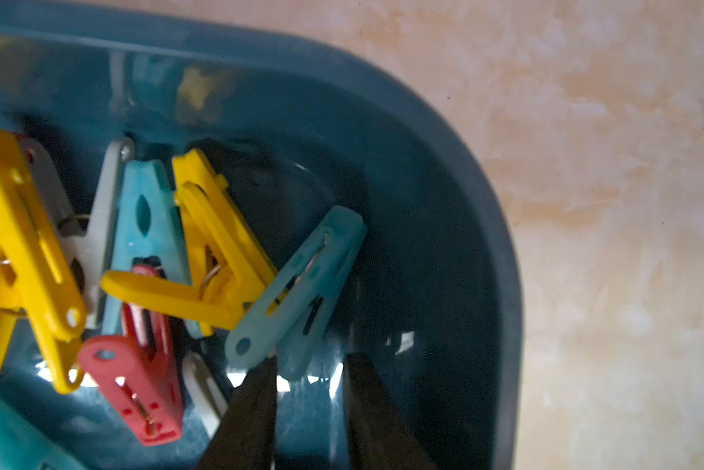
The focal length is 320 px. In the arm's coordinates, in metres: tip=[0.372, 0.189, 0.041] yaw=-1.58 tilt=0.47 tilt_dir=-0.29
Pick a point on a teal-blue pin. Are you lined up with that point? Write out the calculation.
Teal-blue pin: at (297, 294)
Where the gripper would land: (305, 375)
Offset right in the picture ~ -0.002 m
Offset up in the picture ~ 0.024 m
Picture right, in the arm's axes = (cos(yaw), sin(yaw)) = (cos(-1.58), sin(-1.58)) = (-0.009, -1.000)
Picture up, in the arm's axes = (-sin(yaw), cos(yaw)) = (1.000, -0.009)
Move = offset right * picture right + offset up * picture up = -0.002 * (-0.009, -1.000) + 0.024 * (1.000, -0.009) = (0.024, 0.002) m
Goal = tip + move = (0.372, 0.189) + (0.024, 0.002) = (0.396, 0.191) m
Length of the move = sqrt(0.024**2 + 0.002**2) = 0.024 m
Lined up (within 0.02 m)? 0.024 >= 0.02, so no
